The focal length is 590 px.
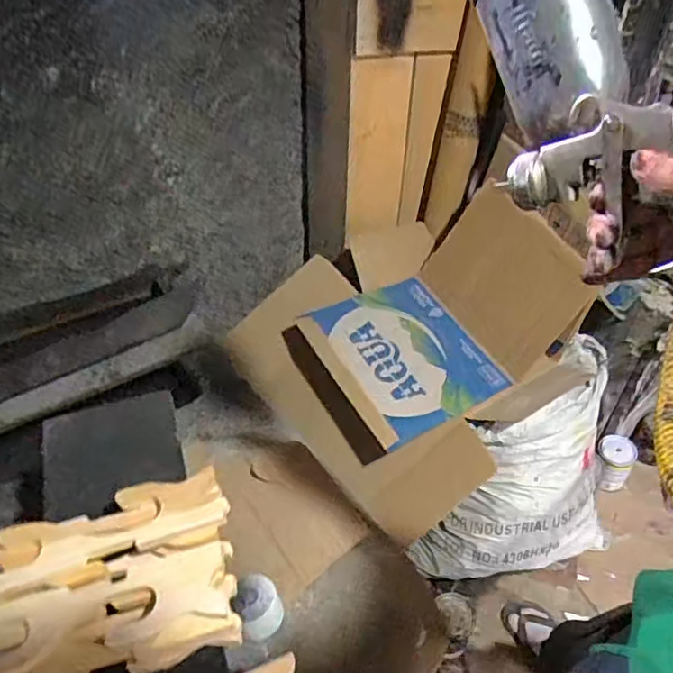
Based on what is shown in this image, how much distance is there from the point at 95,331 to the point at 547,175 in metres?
1.042

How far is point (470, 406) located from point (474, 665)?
0.618 meters

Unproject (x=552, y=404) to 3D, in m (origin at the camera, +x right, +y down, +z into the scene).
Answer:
(0.404, 0.128, 1.022)

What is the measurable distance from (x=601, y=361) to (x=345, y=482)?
58.2 centimetres

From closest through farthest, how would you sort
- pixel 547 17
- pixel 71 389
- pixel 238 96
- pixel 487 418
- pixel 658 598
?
pixel 547 17 → pixel 658 598 → pixel 487 418 → pixel 71 389 → pixel 238 96

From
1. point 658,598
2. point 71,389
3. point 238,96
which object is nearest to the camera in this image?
point 658,598

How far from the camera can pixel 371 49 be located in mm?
1226

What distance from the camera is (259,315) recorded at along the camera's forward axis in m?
1.257

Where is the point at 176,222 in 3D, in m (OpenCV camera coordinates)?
(-0.320, -0.229, 1.355)

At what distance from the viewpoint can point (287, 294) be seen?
4.135 ft

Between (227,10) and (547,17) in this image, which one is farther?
(227,10)

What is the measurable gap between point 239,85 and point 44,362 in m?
0.658

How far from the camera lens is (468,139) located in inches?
50.17

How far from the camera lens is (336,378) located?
1.103 meters

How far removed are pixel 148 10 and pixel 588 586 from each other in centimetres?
149.5

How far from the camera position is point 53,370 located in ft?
3.897

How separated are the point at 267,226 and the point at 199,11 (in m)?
0.450

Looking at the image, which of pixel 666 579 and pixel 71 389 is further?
pixel 71 389

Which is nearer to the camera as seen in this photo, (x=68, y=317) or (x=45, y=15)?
(x=45, y=15)

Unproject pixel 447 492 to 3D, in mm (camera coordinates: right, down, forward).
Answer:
(232, 322, 1147)

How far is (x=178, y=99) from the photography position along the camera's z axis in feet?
4.128

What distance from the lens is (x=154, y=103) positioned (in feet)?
4.062

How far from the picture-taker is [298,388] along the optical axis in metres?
1.204
